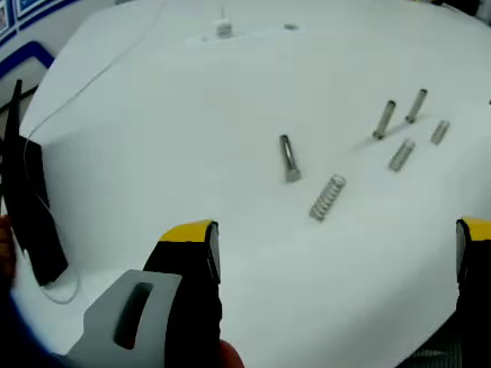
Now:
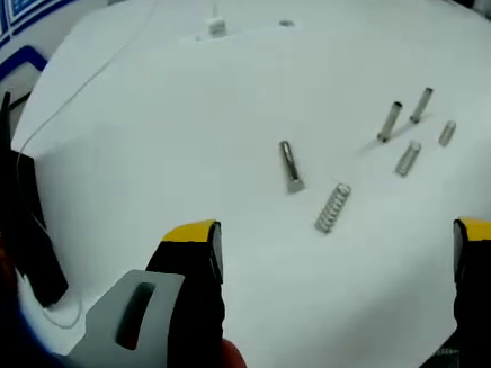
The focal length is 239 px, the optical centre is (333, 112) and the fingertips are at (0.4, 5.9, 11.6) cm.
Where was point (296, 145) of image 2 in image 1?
[295, 139]
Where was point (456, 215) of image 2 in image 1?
[457, 214]
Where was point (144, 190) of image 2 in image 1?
[147, 183]
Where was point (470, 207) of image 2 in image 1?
[462, 203]
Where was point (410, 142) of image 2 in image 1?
[404, 140]
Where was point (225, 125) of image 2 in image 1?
[228, 120]
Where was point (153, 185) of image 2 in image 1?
[156, 178]
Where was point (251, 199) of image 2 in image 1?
[250, 189]
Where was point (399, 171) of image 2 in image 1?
[392, 167]
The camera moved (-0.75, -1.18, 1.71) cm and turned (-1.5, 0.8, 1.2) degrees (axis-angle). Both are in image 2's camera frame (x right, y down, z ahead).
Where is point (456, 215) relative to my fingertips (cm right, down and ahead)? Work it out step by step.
In image 1: (457, 214)
Lens distortion: too large to triangulate
Estimated depth ≈ 23.2 cm
Right of the camera ≈ 14.2 cm
Down from the camera ≈ 11.9 cm
Offset = (right, down, depth) - fingertips = (14.2, 11.9, 23.2) - (0.4, 5.9, 11.6) = (13.8, 6.0, 11.6) cm
Is that point where the fingertips would close? no
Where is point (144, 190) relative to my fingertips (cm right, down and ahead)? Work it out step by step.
In image 1: (147, 183)
Lens distortion: too large to triangulate
Estimated depth ≈ 18.2 cm
Right of the camera ≈ -19.8 cm
Down from the camera ≈ 8.2 cm
Offset = (right, down, depth) - fingertips = (-19.8, 8.2, 18.2) - (0.4, 5.9, 11.6) = (-20.2, 2.3, 6.6) cm
Is that point where the fingertips would close? no
